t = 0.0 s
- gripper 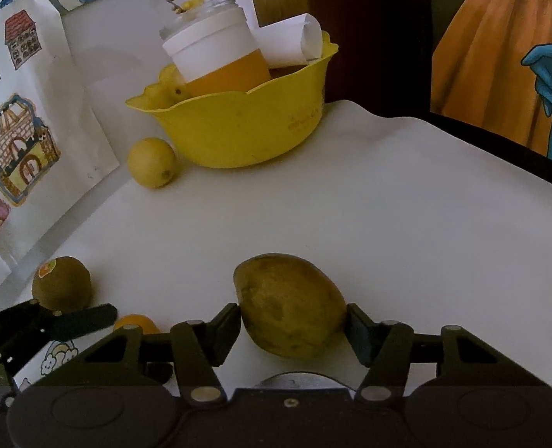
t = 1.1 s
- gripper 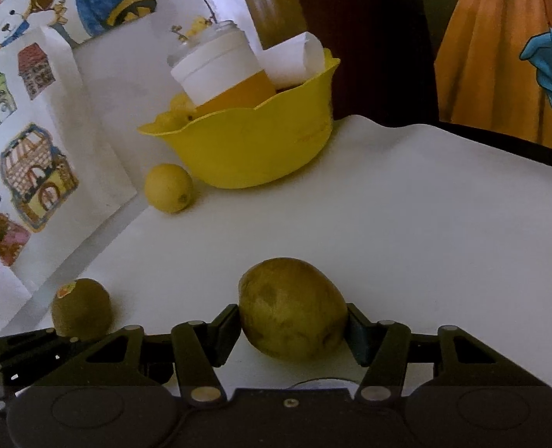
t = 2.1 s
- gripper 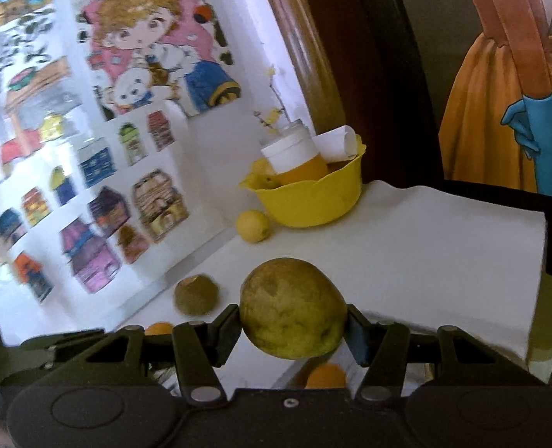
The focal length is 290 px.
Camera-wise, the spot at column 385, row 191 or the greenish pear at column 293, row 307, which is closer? the greenish pear at column 293, row 307
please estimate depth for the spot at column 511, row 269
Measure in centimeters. 24.4 cm
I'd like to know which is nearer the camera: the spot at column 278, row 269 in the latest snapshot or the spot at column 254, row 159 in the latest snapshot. the spot at column 278, row 269 in the latest snapshot
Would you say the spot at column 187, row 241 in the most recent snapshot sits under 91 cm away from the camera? yes
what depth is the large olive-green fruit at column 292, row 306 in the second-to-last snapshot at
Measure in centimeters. 11.5 cm
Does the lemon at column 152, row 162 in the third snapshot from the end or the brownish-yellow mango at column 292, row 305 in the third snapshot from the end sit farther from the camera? the lemon
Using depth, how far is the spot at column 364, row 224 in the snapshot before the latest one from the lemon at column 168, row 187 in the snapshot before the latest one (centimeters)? 20.0 cm
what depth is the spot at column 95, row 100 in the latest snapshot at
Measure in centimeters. 34.6 cm
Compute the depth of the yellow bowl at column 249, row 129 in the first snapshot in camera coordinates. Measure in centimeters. 23.3 cm
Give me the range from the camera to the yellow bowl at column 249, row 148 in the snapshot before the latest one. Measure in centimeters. 24.1 cm
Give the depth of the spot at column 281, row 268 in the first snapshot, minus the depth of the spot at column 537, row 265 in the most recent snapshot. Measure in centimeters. -9.6 cm
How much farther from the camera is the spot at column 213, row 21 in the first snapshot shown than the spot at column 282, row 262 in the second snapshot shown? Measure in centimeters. 6.4 cm
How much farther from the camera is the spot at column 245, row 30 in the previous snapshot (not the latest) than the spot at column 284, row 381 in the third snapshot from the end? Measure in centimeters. 19.1 cm
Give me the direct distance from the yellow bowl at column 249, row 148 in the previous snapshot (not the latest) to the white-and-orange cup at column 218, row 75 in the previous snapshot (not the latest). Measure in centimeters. 7.8 cm
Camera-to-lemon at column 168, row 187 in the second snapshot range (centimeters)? 29.1 cm
